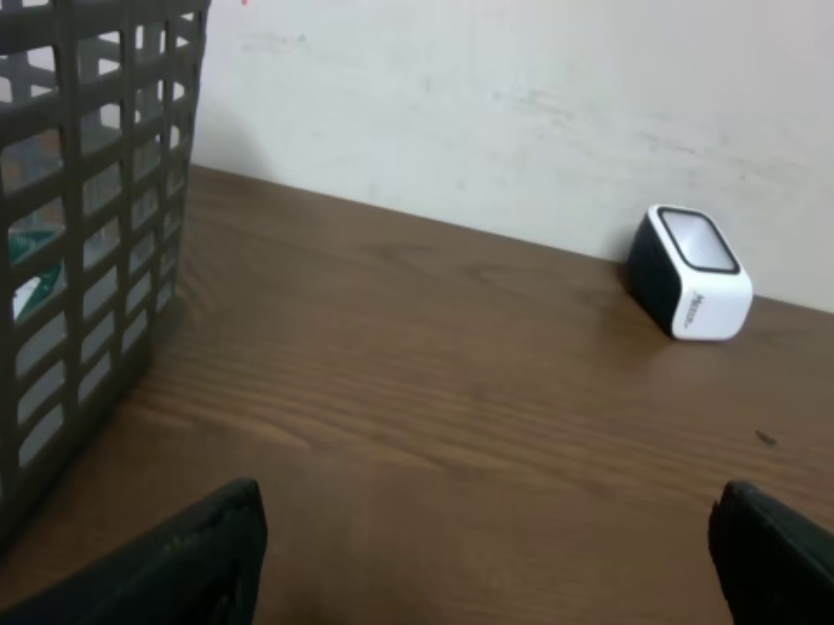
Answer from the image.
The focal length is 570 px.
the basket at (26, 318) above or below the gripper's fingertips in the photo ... above
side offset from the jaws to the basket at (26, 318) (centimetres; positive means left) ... 15
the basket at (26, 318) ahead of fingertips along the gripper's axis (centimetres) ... 9
